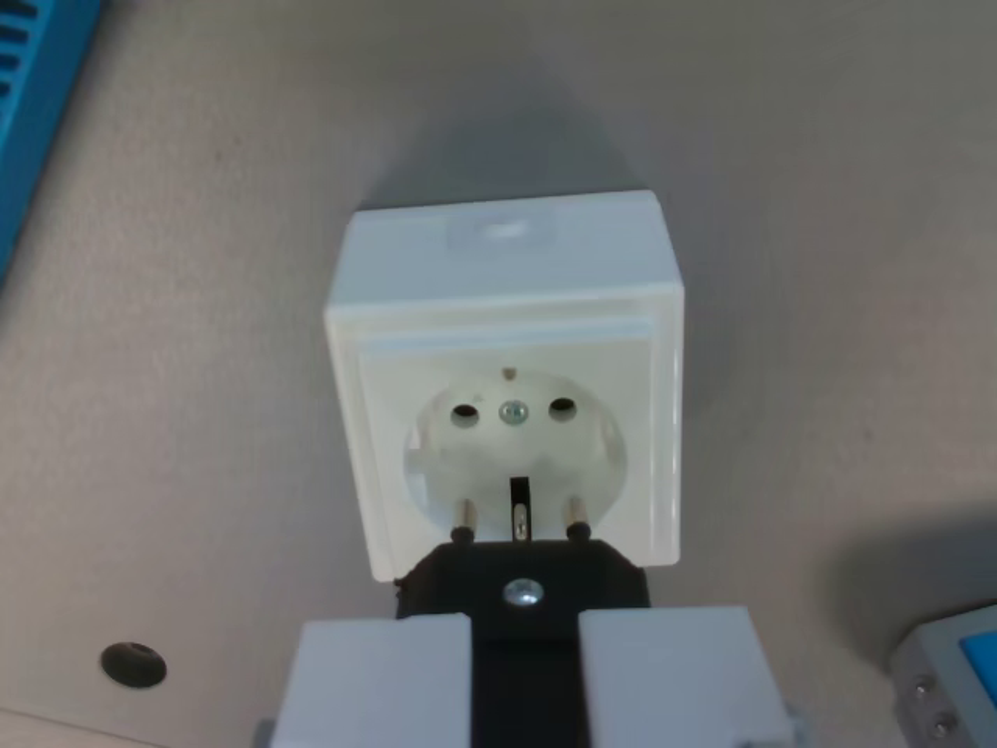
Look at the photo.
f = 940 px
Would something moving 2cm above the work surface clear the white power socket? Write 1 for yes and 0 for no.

0

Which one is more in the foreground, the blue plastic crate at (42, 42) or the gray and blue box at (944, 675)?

It looks like the blue plastic crate is nearer.

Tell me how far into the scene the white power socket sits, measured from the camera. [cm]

I'd estimate 16cm.

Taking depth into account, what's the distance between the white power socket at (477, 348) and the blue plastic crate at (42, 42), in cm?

About 8cm, straight-line.

